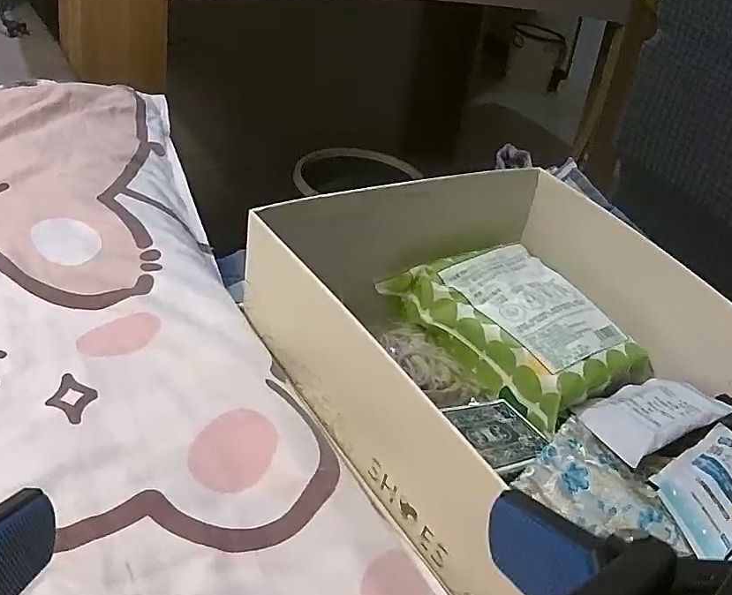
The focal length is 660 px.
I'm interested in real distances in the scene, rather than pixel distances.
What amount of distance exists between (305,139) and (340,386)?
154.8 centimetres

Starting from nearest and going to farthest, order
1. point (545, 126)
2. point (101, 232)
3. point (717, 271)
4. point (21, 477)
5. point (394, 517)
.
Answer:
1. point (21, 477)
2. point (394, 517)
3. point (101, 232)
4. point (717, 271)
5. point (545, 126)

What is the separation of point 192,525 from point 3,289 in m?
0.214

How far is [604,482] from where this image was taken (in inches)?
13.86

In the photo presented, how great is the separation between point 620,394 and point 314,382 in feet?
0.693

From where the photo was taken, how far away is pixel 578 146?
4.565 feet

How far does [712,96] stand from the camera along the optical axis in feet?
1.526

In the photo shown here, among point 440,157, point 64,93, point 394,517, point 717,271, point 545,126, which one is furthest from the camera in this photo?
point 545,126

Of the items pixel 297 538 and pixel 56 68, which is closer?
pixel 297 538

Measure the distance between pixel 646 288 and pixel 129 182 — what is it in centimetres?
41.4

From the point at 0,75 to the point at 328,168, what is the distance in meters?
0.712

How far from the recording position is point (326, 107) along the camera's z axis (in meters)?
1.777

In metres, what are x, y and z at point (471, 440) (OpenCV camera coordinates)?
(0.064, 0.083, 0.377)

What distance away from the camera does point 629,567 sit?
84 mm

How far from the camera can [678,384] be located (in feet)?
1.379

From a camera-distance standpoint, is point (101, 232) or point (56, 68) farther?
point (56, 68)

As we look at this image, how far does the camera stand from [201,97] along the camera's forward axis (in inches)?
61.85

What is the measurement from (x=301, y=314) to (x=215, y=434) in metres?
0.083

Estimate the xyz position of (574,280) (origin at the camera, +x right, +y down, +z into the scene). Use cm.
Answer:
(17.2, -1.5, 52.1)

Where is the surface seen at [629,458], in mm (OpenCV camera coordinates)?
(161, 93, 364)

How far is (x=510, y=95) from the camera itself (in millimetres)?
2646

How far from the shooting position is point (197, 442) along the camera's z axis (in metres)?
0.306

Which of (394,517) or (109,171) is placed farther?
(109,171)
